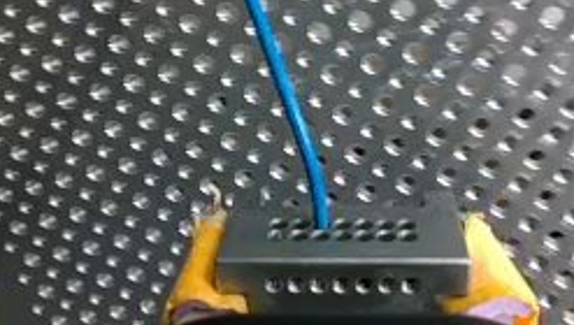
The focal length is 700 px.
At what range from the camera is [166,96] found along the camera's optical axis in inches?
13.88

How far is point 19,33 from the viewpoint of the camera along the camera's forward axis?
1.191ft

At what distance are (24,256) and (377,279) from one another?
34.3cm

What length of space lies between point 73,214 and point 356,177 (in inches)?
6.35

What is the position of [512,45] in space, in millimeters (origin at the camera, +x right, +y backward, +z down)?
(98, -297, -51)

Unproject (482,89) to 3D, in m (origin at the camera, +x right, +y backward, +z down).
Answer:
(0.087, -0.307, -0.033)

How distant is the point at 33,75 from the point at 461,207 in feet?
0.74

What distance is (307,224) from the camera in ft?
0.39

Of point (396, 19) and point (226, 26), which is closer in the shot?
point (396, 19)

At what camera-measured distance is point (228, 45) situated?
33.4cm

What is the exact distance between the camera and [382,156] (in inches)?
13.00

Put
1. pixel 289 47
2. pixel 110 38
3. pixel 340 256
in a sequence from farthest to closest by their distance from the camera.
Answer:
pixel 110 38 > pixel 289 47 > pixel 340 256

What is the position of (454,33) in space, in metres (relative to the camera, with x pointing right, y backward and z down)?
(0.074, -0.304, -0.057)

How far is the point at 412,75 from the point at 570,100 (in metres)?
0.07

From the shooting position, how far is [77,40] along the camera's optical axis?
355 mm

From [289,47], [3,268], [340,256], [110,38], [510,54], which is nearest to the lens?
[340,256]

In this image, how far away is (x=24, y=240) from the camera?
406 mm

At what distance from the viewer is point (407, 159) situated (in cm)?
32.7

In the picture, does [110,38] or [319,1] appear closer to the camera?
[319,1]

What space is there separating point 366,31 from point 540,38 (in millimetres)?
76

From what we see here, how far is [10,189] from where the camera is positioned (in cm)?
39.7

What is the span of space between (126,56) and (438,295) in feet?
0.89

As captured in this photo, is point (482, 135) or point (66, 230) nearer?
point (482, 135)
